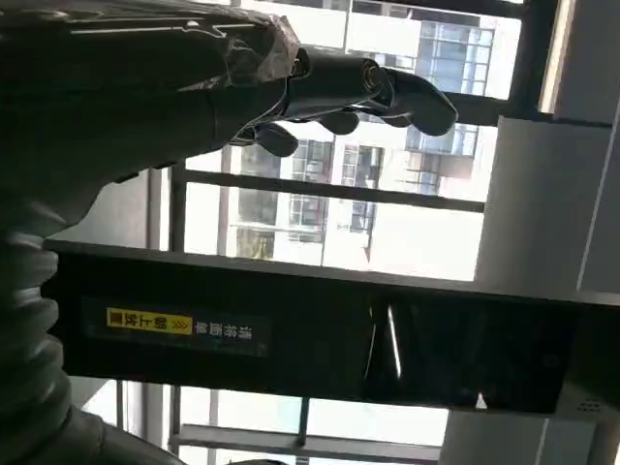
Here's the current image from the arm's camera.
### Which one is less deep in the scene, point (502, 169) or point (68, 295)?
point (68, 295)

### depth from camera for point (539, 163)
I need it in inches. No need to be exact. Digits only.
95

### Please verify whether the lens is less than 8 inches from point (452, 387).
No

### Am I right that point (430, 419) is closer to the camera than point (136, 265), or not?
No

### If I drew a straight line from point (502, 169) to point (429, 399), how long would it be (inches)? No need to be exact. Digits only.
91

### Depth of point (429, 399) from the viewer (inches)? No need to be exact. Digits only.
18

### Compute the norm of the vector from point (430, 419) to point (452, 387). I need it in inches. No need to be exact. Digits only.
112

